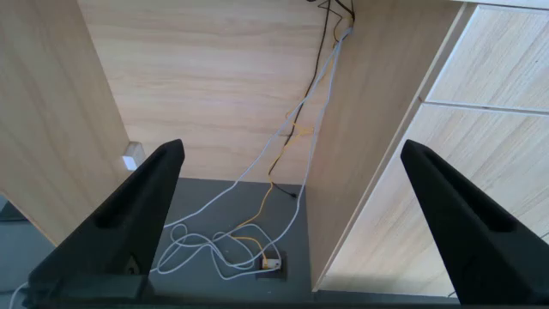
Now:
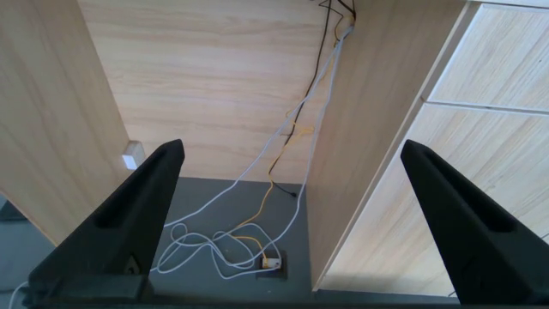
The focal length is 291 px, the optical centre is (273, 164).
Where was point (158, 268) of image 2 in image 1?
[158, 268]
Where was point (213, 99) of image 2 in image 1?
[213, 100]
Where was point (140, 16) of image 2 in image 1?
[140, 18]
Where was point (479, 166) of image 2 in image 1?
[478, 165]
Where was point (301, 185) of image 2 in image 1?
[301, 186]
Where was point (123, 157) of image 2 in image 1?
[123, 158]
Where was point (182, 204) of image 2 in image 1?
[182, 205]
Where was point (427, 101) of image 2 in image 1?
[425, 101]
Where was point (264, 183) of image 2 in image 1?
[264, 183]
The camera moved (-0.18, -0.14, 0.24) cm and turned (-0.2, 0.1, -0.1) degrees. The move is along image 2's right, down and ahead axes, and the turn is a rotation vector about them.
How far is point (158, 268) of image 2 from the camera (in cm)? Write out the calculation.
In image 1: (158, 268)
Lens distortion: small
Without the rotation = (158, 268) rotated by (0.2, -0.1, 0.1) degrees = (157, 267)
Parallax in x = 157 − 158 = -1 px, too small to triangulate
Estimated depth ≈ 104.5 cm
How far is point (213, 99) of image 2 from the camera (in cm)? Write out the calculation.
In image 1: (213, 100)
Lens distortion: small
Without the rotation = (213, 100) rotated by (0.2, -0.1, 0.1) degrees = (213, 99)
Parallax in x = 213 − 213 = 0 px, too small to triangulate
Estimated depth ≈ 97.8 cm
